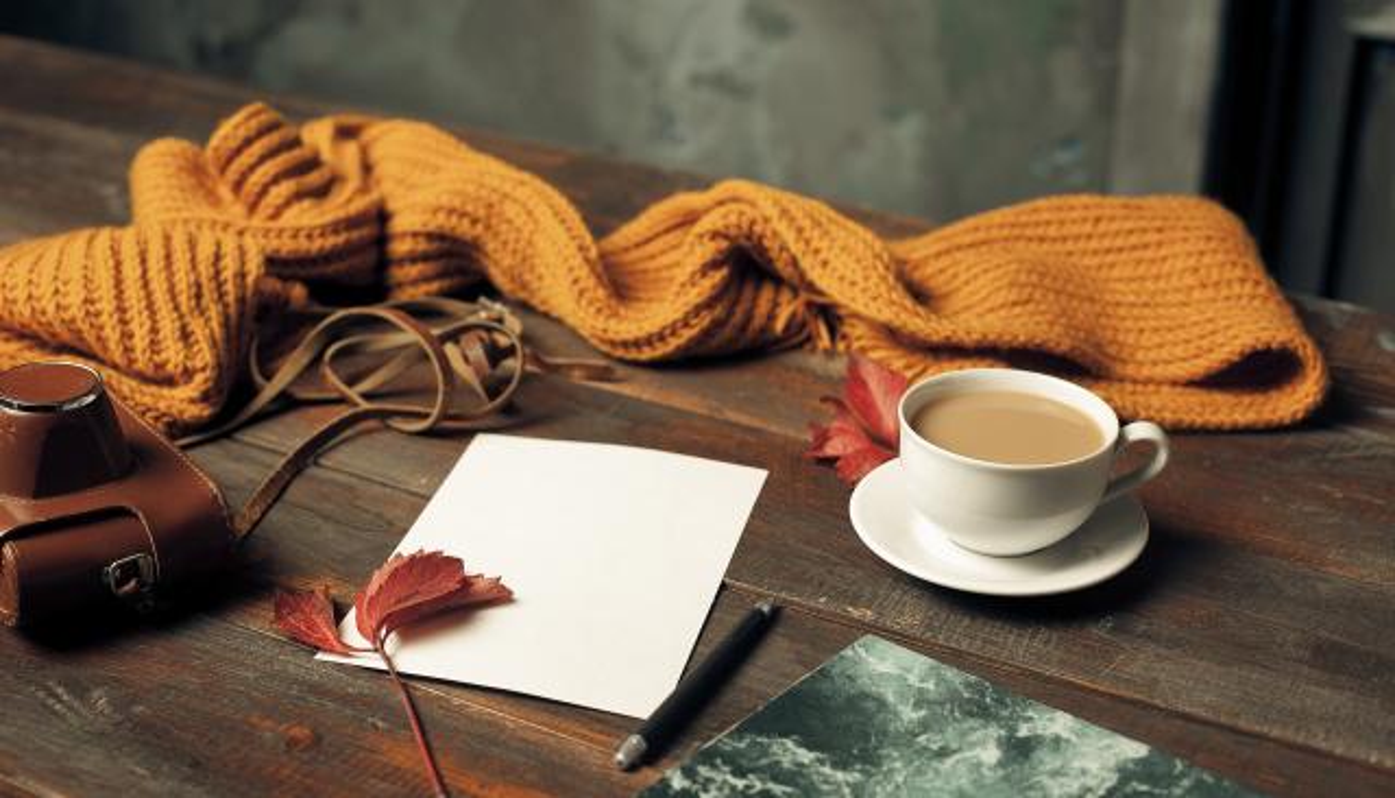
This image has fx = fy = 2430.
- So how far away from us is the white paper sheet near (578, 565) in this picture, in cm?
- 121.2 cm
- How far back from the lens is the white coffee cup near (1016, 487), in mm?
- 1147 mm
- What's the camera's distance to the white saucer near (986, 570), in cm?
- 117.8 cm
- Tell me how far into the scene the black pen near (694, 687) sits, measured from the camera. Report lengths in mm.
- 1106 mm
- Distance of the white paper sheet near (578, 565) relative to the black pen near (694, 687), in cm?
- 13.0 cm
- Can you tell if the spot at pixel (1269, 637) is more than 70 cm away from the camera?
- Yes
